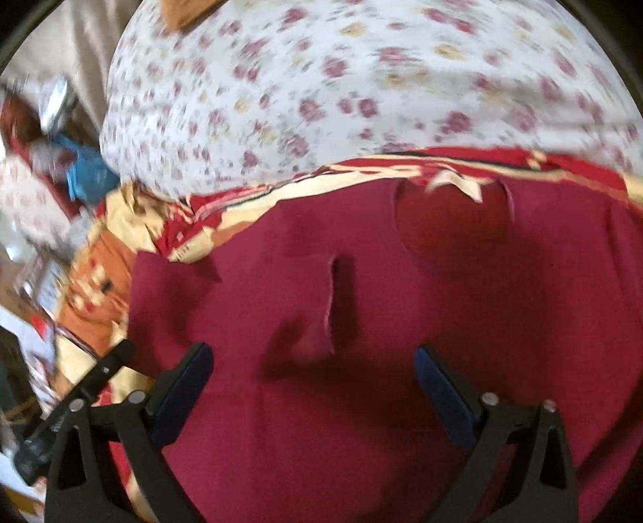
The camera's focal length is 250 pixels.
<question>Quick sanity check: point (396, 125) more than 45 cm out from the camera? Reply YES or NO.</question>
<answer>NO</answer>
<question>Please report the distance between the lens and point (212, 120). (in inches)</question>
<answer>I'd estimate 11.7 in.</answer>
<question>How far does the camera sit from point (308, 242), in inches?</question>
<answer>7.6 in.</answer>
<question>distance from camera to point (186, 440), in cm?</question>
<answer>Looks like 13.6 cm.</answer>
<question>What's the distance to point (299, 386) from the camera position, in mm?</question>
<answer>Roughly 131 mm.</answer>
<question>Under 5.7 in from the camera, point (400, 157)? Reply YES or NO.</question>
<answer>NO</answer>
